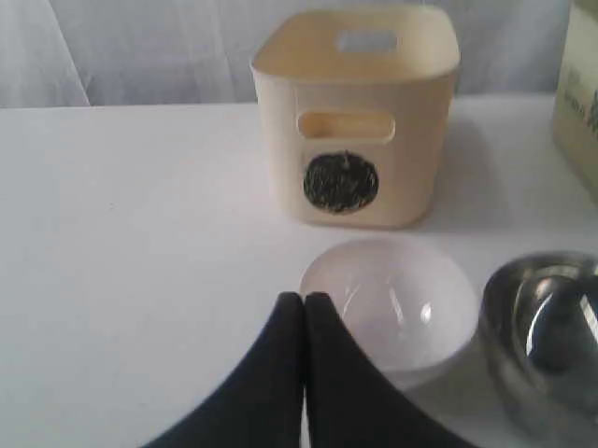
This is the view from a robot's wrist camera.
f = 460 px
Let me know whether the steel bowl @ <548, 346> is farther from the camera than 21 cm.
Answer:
Yes
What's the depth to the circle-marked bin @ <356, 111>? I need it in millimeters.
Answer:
Around 362 mm.
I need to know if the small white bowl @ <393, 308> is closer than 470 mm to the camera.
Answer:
Yes
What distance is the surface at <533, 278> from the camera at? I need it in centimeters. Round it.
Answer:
About 29 cm from the camera.
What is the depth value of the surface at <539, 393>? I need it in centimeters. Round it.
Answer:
That's 24 cm.
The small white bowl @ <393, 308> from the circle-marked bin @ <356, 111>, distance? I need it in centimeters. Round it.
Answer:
My estimate is 15 cm.
